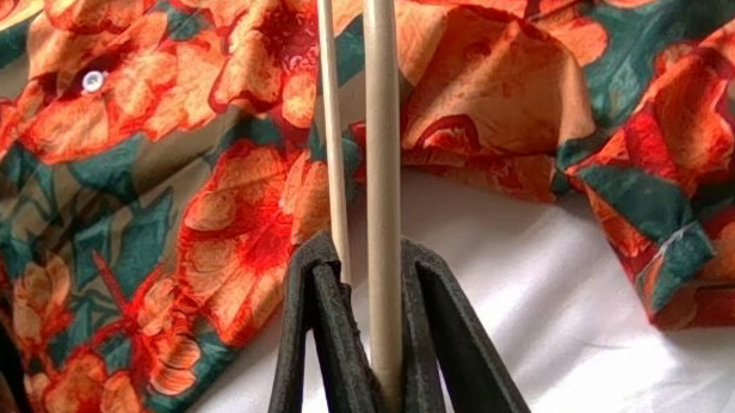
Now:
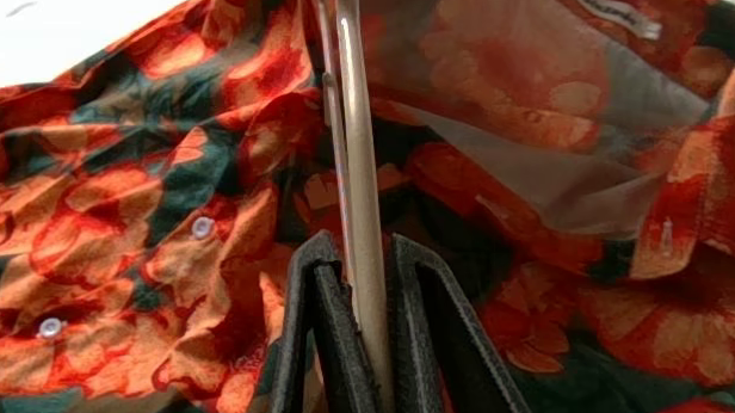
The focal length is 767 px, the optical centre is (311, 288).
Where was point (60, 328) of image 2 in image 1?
[103, 79]
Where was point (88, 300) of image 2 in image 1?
[122, 43]
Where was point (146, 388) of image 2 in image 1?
[206, 115]
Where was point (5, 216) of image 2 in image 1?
out of view
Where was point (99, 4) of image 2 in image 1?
out of view
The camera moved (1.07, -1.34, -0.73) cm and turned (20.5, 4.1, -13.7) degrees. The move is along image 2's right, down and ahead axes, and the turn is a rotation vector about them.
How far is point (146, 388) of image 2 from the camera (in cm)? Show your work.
In image 1: (206, 115)
Lens distortion: small
Corrected for the turn = (206, 115) rotated by (-20.5, -4.1, 13.7) degrees = (163, 364)
Shift in y = 364 - 388 = -24 px
Pixels from centre = 364 - 288 = 76 px
Depth = (focal length * move down - pixels from centre * move ahead) / shift = (767 * (-1.34) - 76 * (-0.73)) / (-24) = (-1027.78 - (-55.48)) / (-24) = -972.3 / (-24) = 40.5 cm
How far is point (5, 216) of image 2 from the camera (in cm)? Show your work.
In image 1: out of view, so can't triangulate
Estimated depth ~ 52.3 cm
